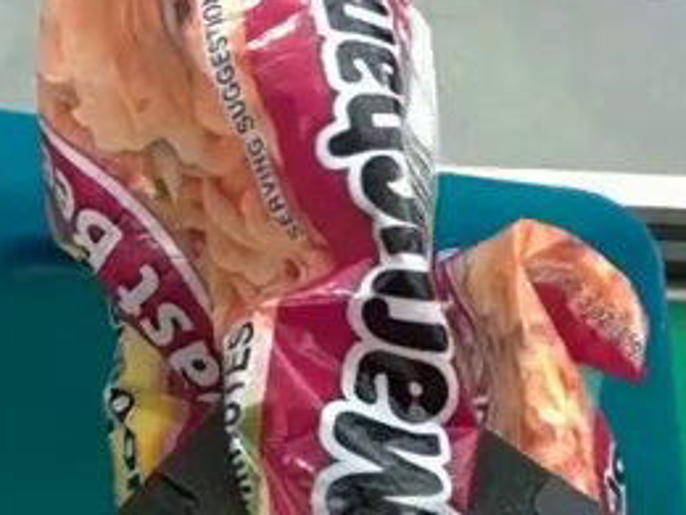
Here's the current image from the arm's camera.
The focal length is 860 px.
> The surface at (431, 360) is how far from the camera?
7.8 cm from the camera.
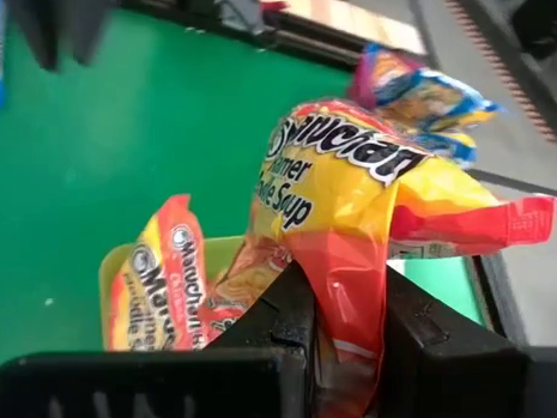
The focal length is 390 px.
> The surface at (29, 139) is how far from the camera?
35.8 cm from the camera.
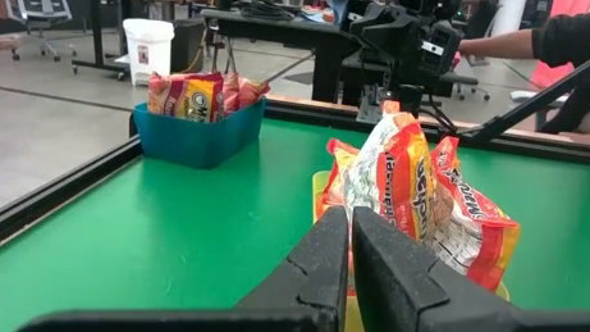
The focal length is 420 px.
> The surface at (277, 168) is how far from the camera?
57.4 cm from the camera.
